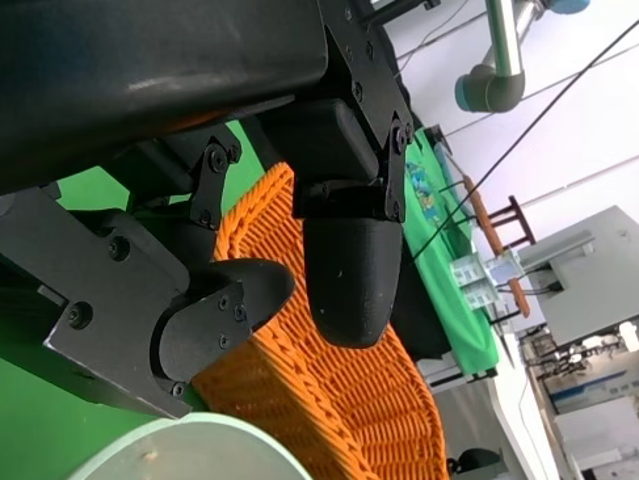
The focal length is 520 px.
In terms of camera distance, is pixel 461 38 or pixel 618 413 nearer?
pixel 461 38

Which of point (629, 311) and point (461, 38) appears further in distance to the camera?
point (461, 38)

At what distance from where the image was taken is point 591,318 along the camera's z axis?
1229 mm

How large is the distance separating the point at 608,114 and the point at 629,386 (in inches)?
161.14

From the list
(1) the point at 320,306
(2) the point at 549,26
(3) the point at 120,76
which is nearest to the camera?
(3) the point at 120,76

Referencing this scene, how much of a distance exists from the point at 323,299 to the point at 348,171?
3.4cm

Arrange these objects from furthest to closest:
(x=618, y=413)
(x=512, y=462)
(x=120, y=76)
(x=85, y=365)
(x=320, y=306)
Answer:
1. (x=618, y=413)
2. (x=512, y=462)
3. (x=320, y=306)
4. (x=85, y=365)
5. (x=120, y=76)

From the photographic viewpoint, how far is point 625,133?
70.54 inches

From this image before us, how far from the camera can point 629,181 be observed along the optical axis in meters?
1.867

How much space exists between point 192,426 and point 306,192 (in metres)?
0.111

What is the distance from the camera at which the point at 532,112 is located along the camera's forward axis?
1.869m

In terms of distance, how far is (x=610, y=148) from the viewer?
1.817 m

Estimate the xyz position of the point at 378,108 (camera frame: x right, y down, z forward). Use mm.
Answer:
(15, -33, 126)

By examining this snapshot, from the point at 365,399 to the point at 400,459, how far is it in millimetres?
59

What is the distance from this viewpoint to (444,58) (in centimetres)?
180.6

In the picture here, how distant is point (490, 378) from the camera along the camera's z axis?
3.484 ft

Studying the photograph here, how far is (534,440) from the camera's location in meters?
1.246

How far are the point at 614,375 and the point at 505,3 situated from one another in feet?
15.458

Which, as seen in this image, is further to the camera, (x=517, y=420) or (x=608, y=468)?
(x=608, y=468)

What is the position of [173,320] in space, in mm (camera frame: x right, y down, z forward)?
(-27, 15, 97)

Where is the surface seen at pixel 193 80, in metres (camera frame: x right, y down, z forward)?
(-0.017, -0.021, 0.069)

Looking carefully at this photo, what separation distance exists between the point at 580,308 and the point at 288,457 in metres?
1.243

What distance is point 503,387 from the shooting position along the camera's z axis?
1.120 metres
